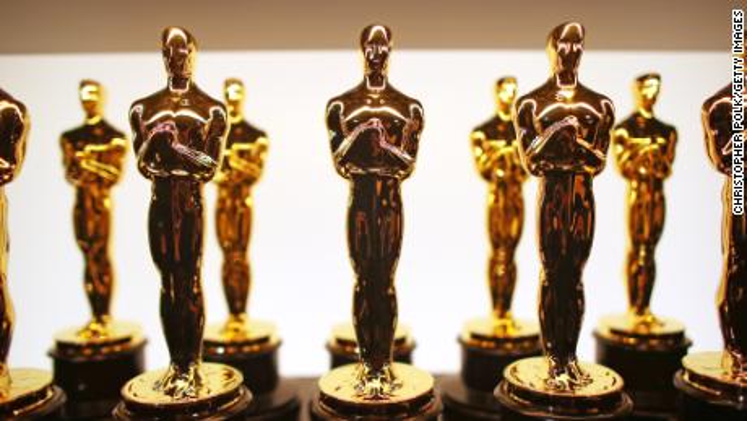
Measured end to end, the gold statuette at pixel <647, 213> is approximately 333 mm.
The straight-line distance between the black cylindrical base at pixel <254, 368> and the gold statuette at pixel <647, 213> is 425 mm.
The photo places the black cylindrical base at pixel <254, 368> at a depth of 1138 mm.
